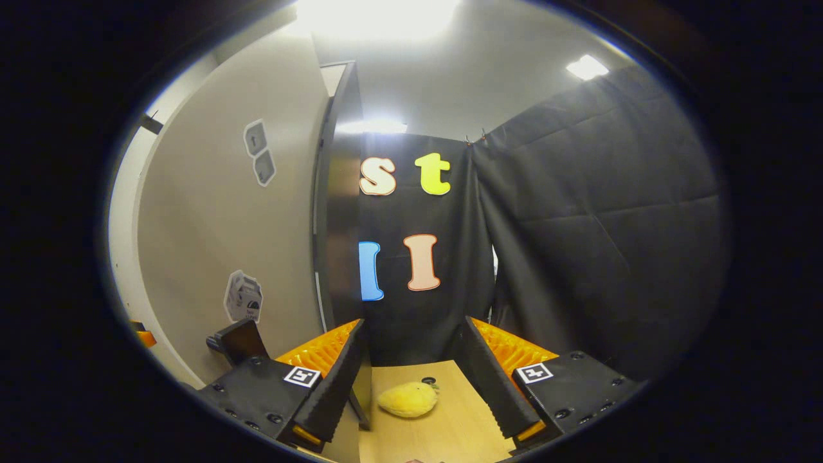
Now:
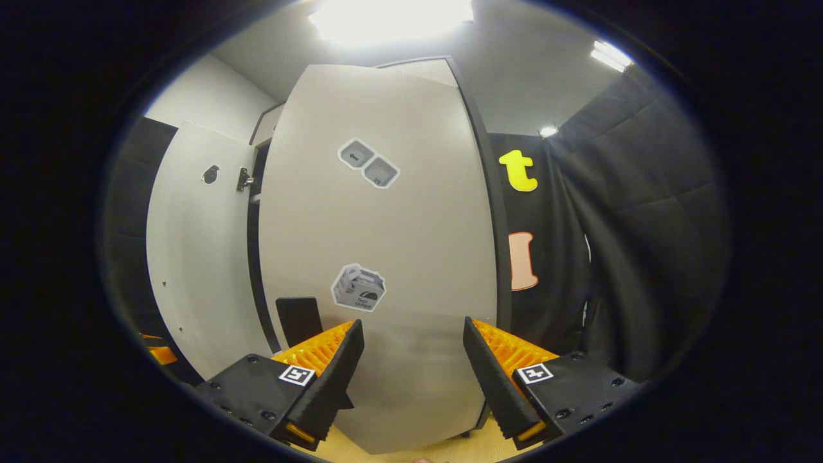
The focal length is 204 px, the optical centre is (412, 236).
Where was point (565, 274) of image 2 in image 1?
[469, 278]
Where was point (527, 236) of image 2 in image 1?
[430, 239]
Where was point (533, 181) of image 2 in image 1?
[446, 185]
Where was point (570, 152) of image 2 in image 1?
[490, 159]
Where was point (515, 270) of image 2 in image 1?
[417, 271]
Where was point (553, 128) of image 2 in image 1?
[480, 134]
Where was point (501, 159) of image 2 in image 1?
[417, 161]
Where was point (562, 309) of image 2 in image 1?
[466, 312]
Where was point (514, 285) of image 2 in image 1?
[414, 286]
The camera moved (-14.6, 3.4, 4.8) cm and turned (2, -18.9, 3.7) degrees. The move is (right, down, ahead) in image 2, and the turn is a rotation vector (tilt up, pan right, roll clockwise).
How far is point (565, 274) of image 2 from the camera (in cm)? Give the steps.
In image 1: (469, 278)
Lens distortion: too large to triangulate
Depth ≈ 80.3 cm
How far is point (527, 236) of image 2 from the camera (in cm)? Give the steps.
In image 1: (430, 239)
Lens distortion: too large to triangulate
Depth ≈ 89.3 cm
